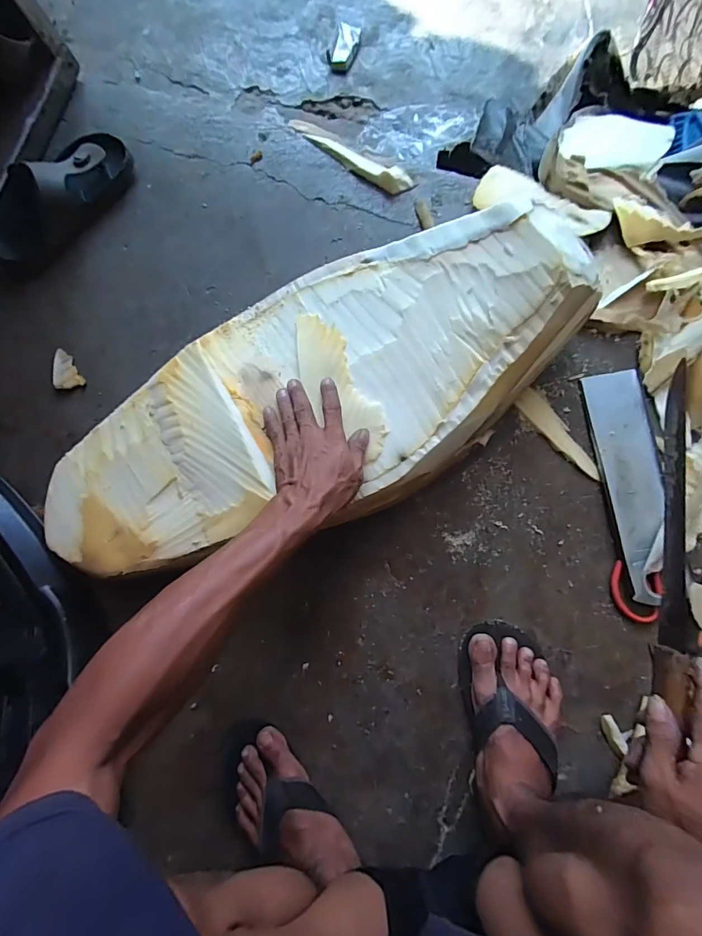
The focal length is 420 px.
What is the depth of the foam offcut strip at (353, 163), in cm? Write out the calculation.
Endpoints: (306, 133), (409, 191)
Real size ≈ 18.2 cm
Size in pixels = √((409 − 306)² + (191 − 133)²) = 118 px
Depth = focal length × real size / size in pixels = 420 × 18.2 / 118 = 64.8 cm
